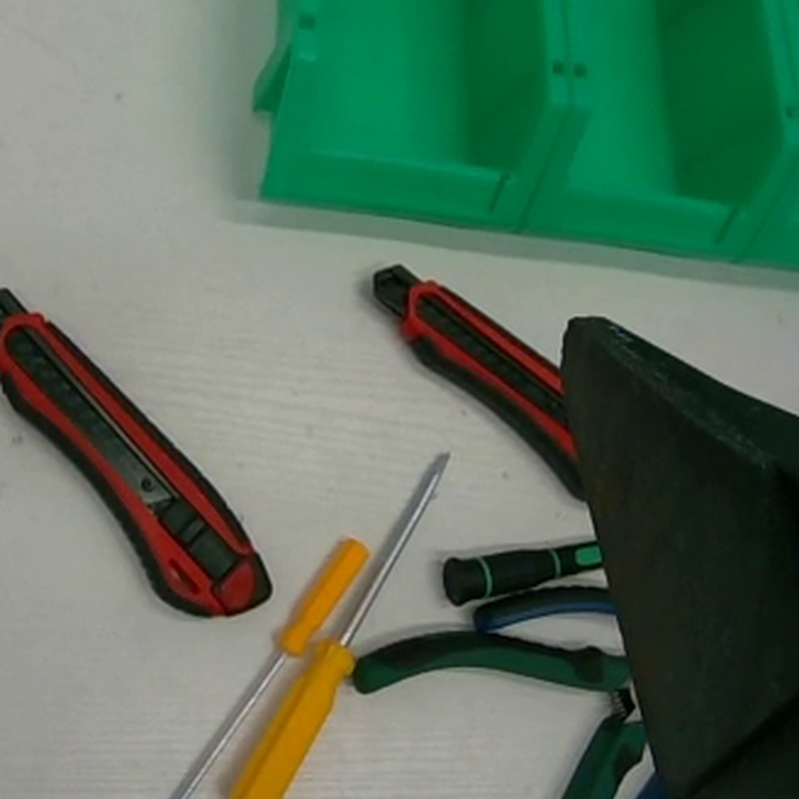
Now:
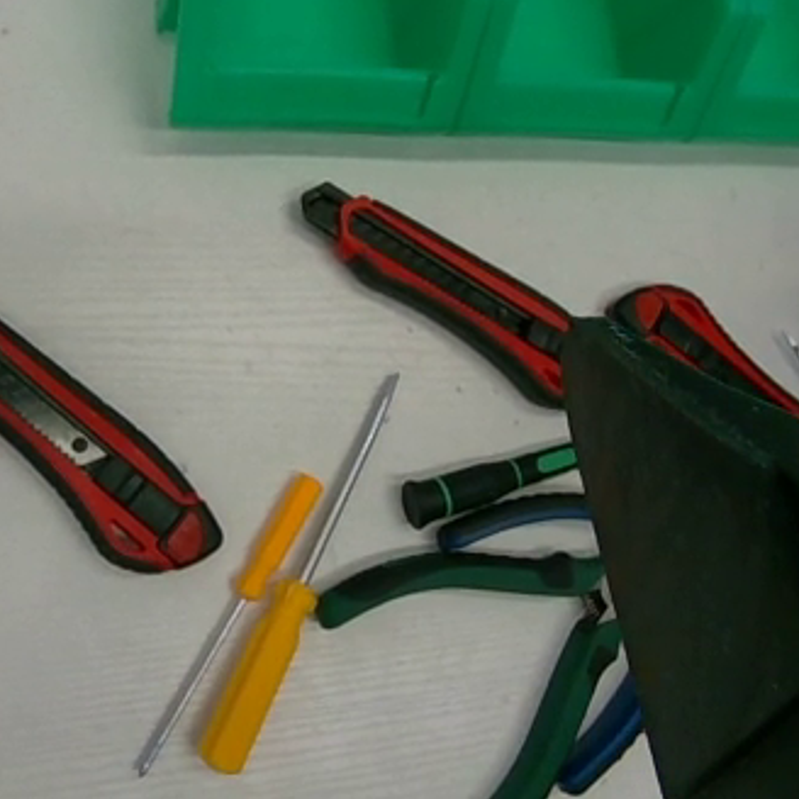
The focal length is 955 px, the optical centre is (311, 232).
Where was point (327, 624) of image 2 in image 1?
[362, 689]
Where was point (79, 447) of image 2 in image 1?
[147, 486]
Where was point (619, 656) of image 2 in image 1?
[643, 753]
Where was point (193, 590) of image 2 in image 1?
[239, 639]
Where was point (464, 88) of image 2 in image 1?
[534, 190]
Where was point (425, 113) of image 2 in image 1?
[496, 209]
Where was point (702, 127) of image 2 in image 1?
[755, 250]
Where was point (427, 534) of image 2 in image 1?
[464, 613]
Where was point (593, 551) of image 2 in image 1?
[624, 650]
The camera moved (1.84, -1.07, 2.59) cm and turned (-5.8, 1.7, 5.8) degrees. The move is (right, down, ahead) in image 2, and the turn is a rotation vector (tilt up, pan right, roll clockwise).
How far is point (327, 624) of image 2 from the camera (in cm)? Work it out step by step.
Same point in image 1: (362, 689)
Lens distortion: small
With the camera's turn undone = (362, 689) rotated by (5.8, -1.7, -5.8) degrees = (371, 569)
Parallax in y = 569 - 624 = -55 px
Pixels from centre = 569 - 232 = 337 px
Depth = (focal length * move down - pixels from centre * move ahead) / parallax = (955 * (-1.07) - 337 * 2.59) / (-55) = (-1021.85 - 872.83) / (-55) = -1894.68 / (-55) = 34.4 cm
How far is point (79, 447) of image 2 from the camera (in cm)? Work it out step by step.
Same point in image 1: (147, 486)
Lens distortion: small
With the camera's turn undone = (147, 486) rotated by (5.8, -1.7, -5.8) degrees = (143, 402)
Parallax in x = 143 - 79 = 64 px
Pixels from centre = 143 - 311 = -168 px
Depth = (focal length * move right - pixels from centre * move ahead) / parallax = (955 * 1.84 - (-168) * 2.59) / 64 = (1757.2 - (-435.12)) / 64 = 2192.32 / 64 = 34.3 cm
